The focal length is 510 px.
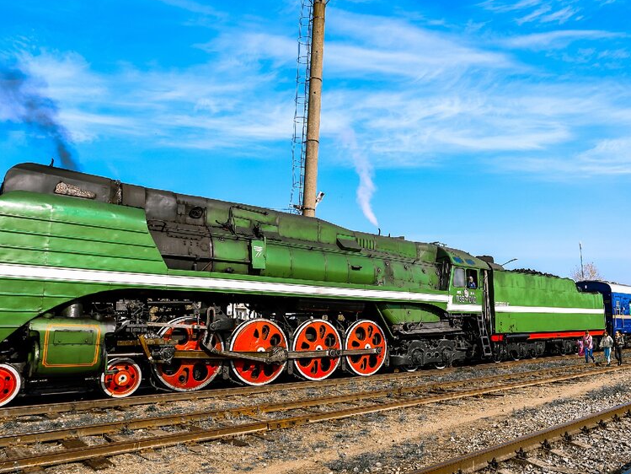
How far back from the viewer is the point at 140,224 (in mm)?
9854

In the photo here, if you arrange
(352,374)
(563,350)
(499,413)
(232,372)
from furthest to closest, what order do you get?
(563,350), (352,374), (232,372), (499,413)

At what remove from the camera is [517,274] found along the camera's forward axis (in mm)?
18303

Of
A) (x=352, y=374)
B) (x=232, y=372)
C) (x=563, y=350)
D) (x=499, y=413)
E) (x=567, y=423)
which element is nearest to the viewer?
(x=567, y=423)

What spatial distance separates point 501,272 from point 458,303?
2.86 metres

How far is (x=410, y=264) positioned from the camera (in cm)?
1496

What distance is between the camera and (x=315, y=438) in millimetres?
6948

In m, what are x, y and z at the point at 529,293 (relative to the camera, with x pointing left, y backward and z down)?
(-8.26, -18.72, 2.18)

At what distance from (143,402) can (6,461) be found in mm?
3351

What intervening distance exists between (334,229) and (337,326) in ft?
8.38

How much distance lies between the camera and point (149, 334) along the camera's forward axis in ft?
32.8

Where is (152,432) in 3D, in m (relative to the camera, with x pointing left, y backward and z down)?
(2.19, -7.35, 2.69)

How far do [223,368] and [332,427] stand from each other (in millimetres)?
4083

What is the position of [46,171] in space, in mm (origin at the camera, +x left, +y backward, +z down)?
(4657, -9702, -1140)

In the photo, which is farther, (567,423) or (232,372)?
(232,372)

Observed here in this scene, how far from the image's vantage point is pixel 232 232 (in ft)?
37.6

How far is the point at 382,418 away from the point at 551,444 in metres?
2.74

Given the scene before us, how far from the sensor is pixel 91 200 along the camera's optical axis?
9.69 m

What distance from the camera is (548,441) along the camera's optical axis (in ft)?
20.3

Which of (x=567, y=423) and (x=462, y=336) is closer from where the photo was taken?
(x=567, y=423)

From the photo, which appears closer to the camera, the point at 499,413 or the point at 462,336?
the point at 499,413

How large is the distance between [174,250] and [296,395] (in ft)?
12.2

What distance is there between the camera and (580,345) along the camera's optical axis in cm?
2106
